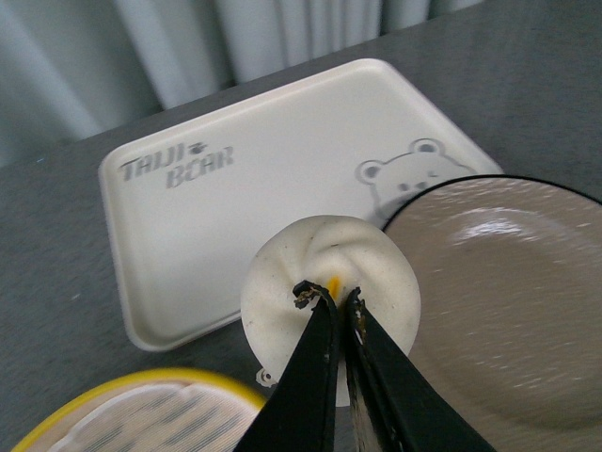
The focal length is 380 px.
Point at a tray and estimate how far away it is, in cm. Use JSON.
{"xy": [345, 140], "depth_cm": 44.0}
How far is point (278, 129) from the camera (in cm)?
46.3
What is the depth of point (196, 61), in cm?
47.8
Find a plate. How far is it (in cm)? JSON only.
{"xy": [502, 251], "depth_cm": 30.8}
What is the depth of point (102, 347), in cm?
31.5
